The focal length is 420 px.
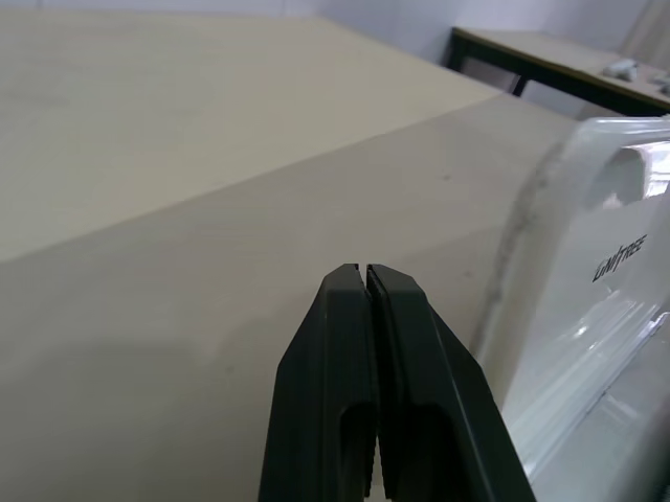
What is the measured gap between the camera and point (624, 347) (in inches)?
6.17

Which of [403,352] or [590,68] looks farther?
[590,68]

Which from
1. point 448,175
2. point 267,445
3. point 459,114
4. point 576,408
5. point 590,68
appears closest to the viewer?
point 267,445

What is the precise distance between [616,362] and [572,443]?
43mm

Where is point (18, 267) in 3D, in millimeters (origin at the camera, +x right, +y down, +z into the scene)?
(-113, 5, 145)

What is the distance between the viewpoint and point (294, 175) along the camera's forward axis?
25.1 centimetres

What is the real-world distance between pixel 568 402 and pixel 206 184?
0.624ft

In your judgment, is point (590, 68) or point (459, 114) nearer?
point (459, 114)

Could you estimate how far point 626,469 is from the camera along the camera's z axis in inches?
5.12

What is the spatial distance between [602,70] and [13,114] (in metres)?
1.14

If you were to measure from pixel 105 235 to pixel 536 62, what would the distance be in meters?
1.04

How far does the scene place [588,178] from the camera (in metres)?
0.07

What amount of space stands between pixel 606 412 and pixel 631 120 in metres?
0.12

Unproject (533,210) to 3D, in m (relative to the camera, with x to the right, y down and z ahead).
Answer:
(0.033, -0.007, 0.067)

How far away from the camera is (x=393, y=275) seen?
85mm

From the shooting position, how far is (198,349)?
13.3 centimetres

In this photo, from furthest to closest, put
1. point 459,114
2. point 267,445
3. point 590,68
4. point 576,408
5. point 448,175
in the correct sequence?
point 590,68, point 459,114, point 448,175, point 576,408, point 267,445

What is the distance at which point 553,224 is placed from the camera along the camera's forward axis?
0.220 ft

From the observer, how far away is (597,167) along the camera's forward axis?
0.221 feet

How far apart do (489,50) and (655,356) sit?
1.01 meters

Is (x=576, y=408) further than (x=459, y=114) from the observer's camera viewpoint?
No

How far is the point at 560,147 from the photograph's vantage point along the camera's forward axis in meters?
0.07

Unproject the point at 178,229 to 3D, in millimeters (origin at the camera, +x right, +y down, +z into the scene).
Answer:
(-70, -11, 184)
